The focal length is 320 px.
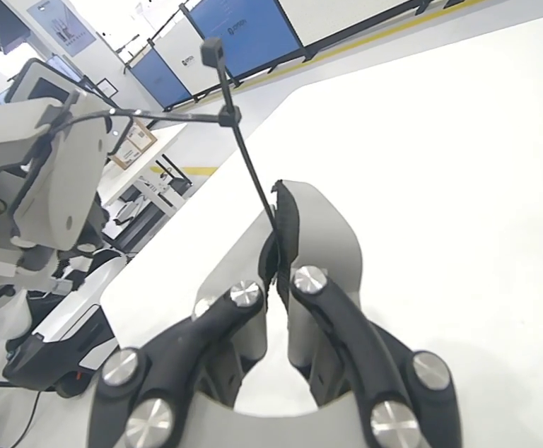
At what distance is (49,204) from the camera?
0.117m

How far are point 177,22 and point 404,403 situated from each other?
4314 millimetres

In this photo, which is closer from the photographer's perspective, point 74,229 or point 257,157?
point 74,229

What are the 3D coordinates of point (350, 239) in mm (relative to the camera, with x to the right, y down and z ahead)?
(25, 4, 97)

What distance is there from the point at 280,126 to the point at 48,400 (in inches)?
82.35

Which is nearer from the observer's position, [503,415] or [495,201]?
[503,415]

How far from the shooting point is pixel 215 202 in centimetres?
51.8

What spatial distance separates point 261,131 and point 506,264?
0.498m

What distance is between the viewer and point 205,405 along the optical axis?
2.62 inches

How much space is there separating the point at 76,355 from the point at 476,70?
5.941ft

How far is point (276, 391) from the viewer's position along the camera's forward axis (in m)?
0.251

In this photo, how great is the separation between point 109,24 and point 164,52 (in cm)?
90.7

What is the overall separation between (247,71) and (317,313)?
3.916 meters

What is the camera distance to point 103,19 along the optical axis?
13.629 feet

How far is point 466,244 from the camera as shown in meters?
0.222

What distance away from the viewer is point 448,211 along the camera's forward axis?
0.817 feet

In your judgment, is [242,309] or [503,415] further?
[503,415]

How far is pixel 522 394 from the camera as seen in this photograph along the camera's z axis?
15.5 cm

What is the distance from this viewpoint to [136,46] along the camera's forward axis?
418.1 cm

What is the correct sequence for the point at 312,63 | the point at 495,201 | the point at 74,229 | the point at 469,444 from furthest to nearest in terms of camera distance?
the point at 312,63, the point at 495,201, the point at 469,444, the point at 74,229

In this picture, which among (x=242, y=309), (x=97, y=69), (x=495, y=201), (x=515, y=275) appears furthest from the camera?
(x=97, y=69)

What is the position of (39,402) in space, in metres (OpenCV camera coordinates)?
(-1.256, 0.970, 1.931)

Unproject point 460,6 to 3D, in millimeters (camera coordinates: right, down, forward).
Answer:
(1186, -1361, 1770)
